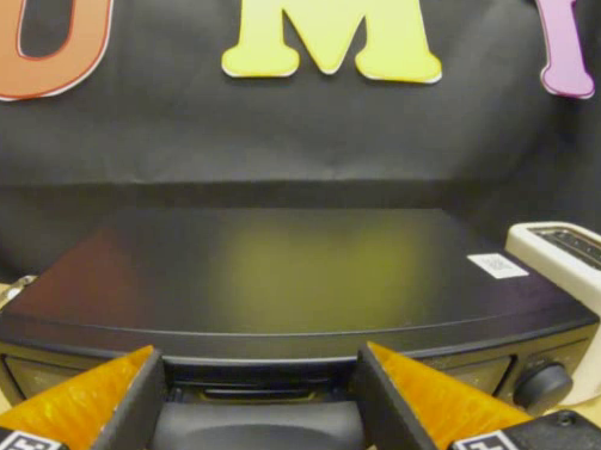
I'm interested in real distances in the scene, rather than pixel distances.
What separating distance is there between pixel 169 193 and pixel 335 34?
1.193ft

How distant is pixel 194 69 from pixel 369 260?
409 millimetres

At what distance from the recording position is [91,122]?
0.47 m

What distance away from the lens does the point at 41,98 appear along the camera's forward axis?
0.44 m

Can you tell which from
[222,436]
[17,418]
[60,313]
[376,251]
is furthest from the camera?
[376,251]

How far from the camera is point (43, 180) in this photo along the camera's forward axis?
1.552 ft

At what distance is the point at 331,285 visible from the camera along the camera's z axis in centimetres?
21.0

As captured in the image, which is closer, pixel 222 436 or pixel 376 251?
pixel 222 436

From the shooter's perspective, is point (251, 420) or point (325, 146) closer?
point (251, 420)

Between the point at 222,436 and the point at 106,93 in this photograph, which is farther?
the point at 106,93

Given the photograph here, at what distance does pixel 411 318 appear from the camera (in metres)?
0.18

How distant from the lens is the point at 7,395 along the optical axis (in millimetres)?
141

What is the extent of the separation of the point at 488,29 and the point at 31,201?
0.82m

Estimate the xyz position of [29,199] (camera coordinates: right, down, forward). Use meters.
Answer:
(-0.411, -0.040, 0.479)

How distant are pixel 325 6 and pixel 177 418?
0.60m

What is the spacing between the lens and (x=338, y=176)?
1.765 feet

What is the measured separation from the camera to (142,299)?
182mm

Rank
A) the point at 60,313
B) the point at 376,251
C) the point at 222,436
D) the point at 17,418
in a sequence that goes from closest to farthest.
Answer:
the point at 17,418 → the point at 222,436 → the point at 60,313 → the point at 376,251

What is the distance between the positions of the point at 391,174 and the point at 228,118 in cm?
25.0

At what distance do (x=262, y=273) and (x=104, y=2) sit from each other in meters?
0.54

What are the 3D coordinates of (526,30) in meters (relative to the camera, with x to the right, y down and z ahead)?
(0.427, -0.394, 0.517)

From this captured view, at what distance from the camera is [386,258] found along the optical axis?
0.816 ft

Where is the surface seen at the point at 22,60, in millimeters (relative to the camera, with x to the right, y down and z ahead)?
(-422, -290, 419)
